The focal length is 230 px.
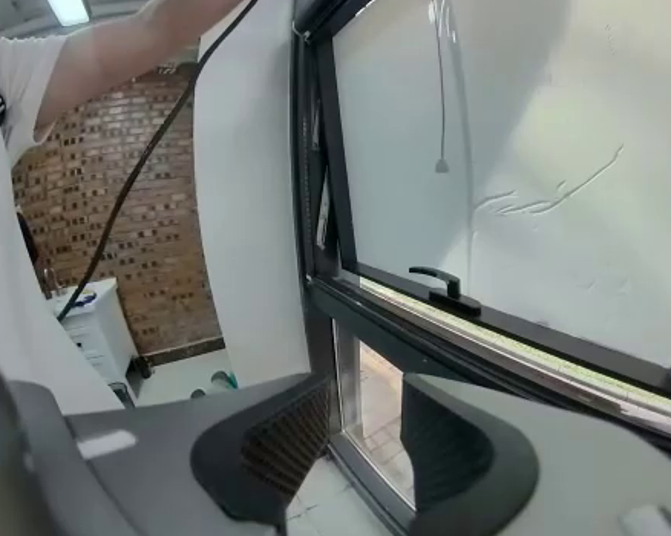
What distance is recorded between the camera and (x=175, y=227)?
1508mm

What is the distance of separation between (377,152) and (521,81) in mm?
334

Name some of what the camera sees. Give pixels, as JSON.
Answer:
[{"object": "black window handle", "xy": [454, 290]}, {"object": "brick wall", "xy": [120, 232]}]

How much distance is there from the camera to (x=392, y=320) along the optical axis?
38.4 centimetres

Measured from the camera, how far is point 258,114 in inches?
22.07

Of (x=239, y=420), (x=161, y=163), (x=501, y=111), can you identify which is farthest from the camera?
(x=161, y=163)

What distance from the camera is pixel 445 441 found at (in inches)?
2.79

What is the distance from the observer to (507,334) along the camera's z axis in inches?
11.30

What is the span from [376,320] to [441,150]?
33.6 centimetres

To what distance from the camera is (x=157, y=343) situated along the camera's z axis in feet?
5.126

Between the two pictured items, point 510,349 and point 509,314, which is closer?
point 510,349

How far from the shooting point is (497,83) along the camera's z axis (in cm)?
23.7

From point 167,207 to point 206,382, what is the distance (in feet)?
4.042

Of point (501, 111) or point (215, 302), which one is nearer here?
point (501, 111)

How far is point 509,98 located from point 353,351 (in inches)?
33.94

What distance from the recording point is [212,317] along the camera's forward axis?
1743 mm

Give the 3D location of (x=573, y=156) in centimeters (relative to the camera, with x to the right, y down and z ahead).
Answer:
(29.6, -14.3, 18.5)

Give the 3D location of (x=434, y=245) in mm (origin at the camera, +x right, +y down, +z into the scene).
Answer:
(194, -44, 428)
